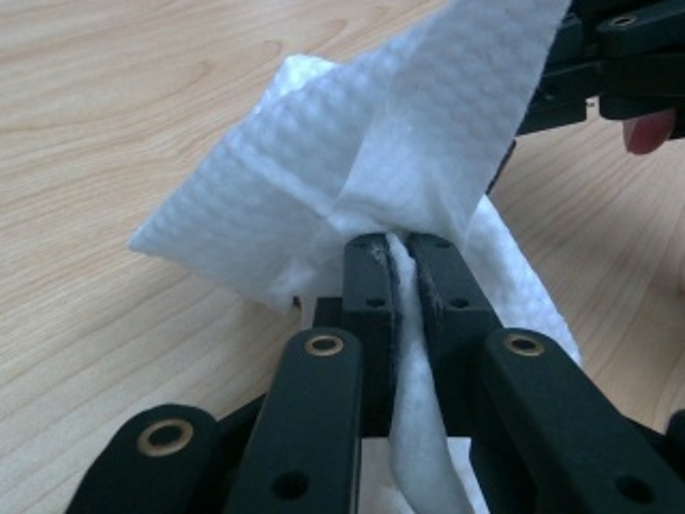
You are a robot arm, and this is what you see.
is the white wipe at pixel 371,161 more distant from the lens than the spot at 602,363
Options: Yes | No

No

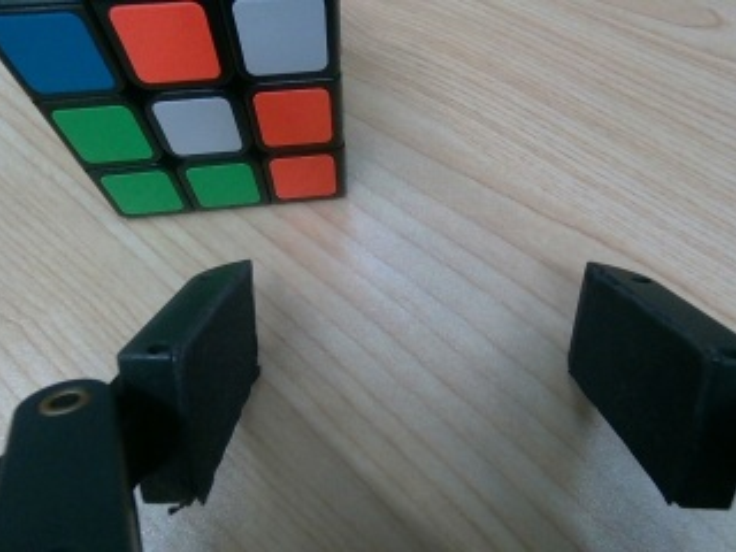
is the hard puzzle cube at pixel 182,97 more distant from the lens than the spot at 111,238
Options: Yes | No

No

